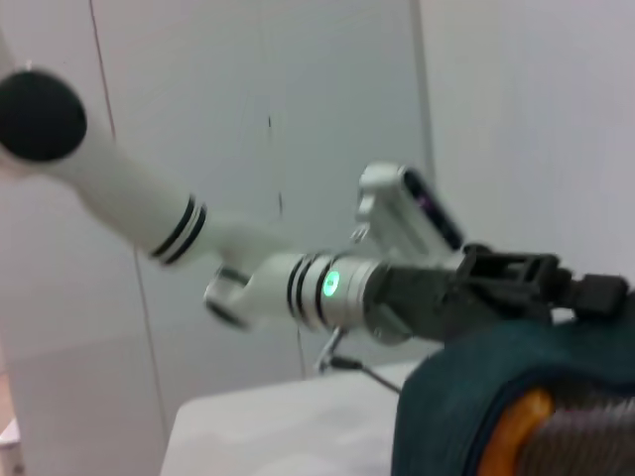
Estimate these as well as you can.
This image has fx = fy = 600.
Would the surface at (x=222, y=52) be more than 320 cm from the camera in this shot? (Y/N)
N
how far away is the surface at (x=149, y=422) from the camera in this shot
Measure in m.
1.513 m
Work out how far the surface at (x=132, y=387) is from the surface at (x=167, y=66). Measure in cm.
78.0 cm
